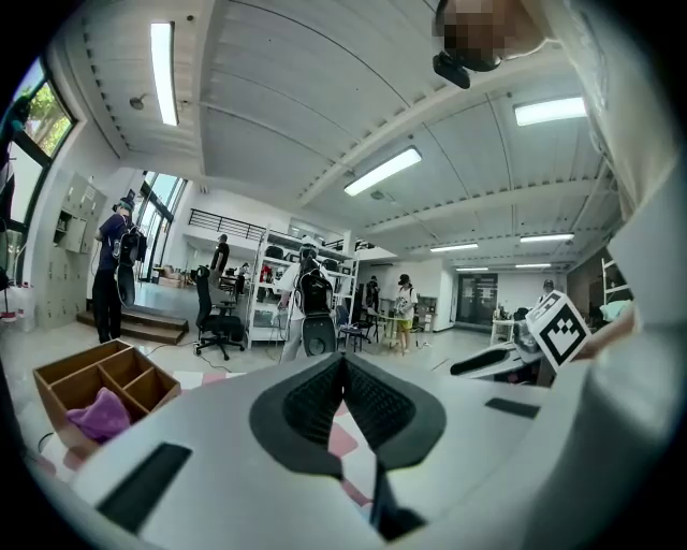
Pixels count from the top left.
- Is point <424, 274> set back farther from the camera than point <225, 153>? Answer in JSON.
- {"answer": true}
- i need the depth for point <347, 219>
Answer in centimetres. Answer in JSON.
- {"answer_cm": 394}
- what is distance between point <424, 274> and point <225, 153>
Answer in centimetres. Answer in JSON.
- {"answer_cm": 620}
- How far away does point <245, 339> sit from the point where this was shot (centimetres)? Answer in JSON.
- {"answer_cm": 240}
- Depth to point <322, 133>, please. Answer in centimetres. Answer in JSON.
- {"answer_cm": 160}
